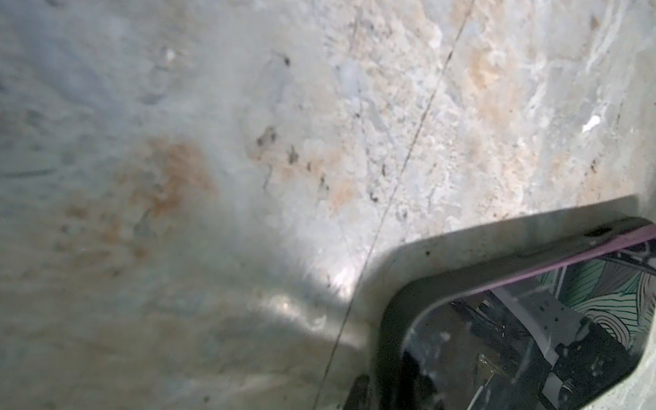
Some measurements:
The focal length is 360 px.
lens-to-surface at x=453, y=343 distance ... 9.5 centimeters
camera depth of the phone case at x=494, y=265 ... 10.5 centimeters
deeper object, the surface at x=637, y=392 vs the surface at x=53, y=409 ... the surface at x=637, y=392
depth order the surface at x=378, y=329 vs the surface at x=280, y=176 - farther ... the surface at x=378, y=329
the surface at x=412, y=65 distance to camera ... 8.3 centimeters
